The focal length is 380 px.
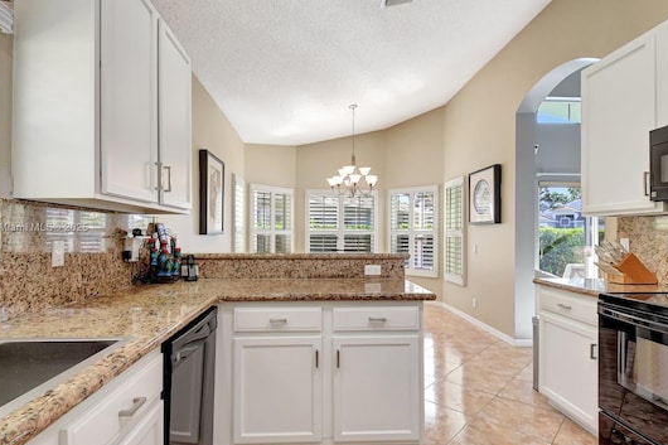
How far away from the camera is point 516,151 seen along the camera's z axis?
13.2 ft

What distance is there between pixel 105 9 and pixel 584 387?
2999 millimetres

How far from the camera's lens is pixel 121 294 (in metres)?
1.98

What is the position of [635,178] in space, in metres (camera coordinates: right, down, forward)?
(1.75, -0.25, 2.25)

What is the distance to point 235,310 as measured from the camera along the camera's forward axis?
6.33 ft

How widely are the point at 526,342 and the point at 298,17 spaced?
3.72 metres

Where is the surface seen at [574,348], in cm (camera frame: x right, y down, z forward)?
(145, 76, 232)

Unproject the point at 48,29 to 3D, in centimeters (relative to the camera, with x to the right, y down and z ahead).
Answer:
(-102, -69, 138)

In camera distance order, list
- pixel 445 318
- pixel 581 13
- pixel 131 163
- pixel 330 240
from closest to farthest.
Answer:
pixel 131 163, pixel 581 13, pixel 445 318, pixel 330 240

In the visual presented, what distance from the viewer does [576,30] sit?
3241 millimetres

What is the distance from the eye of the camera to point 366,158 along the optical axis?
7.13 metres

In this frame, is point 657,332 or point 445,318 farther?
point 445,318

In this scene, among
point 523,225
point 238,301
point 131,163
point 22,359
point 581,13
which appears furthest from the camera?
point 523,225

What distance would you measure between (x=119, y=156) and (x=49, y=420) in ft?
3.44

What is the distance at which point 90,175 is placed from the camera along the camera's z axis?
4.48 ft

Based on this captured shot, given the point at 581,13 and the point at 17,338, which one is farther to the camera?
the point at 581,13

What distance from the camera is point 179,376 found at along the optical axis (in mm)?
1455

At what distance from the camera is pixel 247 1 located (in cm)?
269

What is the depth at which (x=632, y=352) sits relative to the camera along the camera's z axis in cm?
185

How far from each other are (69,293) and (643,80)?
317cm

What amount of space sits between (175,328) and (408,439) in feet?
4.47

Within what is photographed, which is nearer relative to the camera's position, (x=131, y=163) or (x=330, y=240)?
(x=131, y=163)

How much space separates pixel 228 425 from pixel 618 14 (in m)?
3.72
